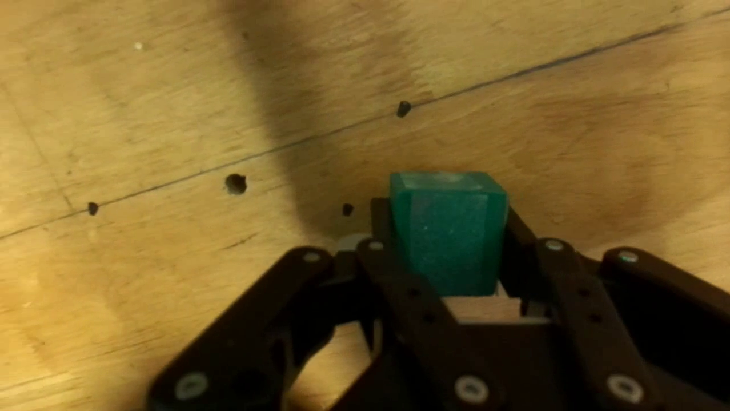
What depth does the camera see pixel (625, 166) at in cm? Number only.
16.9

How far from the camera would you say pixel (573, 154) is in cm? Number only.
16.9

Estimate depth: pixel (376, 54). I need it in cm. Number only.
16.6

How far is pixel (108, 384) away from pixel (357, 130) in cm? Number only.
18.8

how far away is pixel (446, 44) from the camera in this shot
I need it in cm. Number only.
16.2

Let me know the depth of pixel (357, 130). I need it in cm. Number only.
17.4

